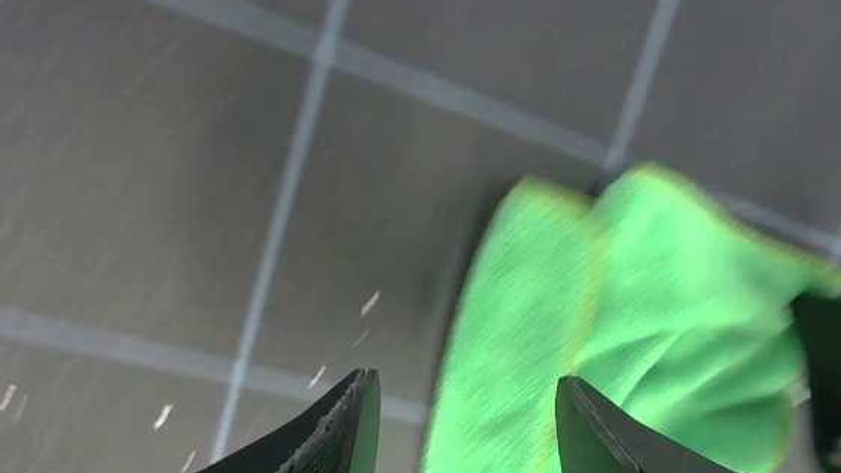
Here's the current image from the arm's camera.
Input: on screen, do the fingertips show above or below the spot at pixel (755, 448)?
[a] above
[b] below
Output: a
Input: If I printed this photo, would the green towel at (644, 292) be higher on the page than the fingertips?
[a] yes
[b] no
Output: a
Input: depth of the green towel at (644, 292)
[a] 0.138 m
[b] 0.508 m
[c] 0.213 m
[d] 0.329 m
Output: c
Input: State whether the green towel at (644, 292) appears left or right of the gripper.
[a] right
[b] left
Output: a
